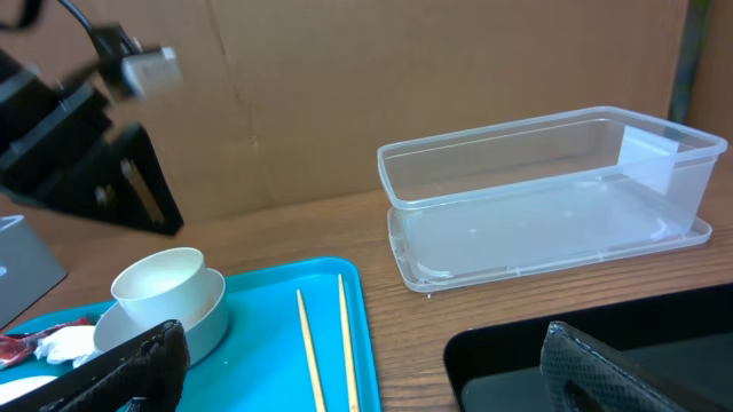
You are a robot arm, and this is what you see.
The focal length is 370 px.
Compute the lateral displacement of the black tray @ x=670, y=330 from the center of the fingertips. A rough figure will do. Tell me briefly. Just about 229 millimetres right.
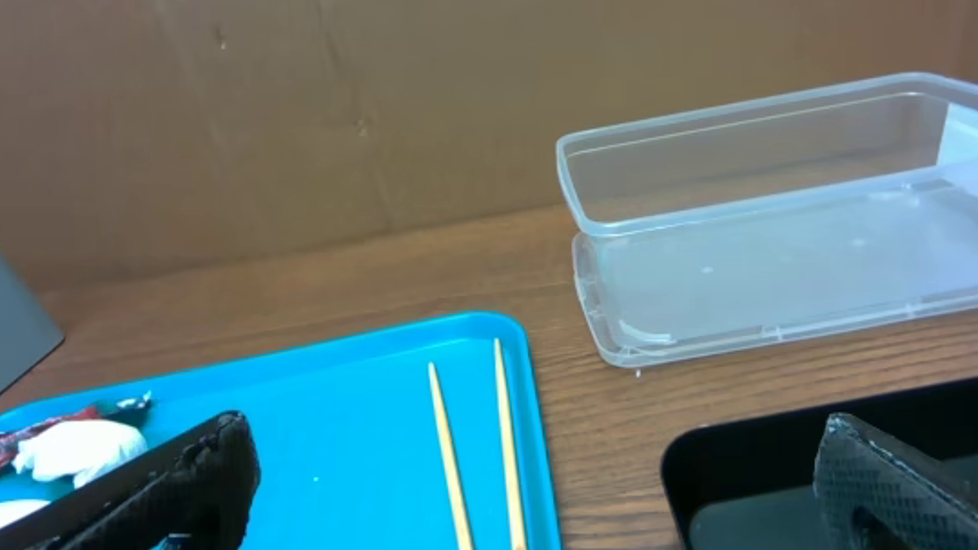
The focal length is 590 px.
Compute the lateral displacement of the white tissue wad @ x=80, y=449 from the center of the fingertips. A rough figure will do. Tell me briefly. Just about 273 millimetres left.
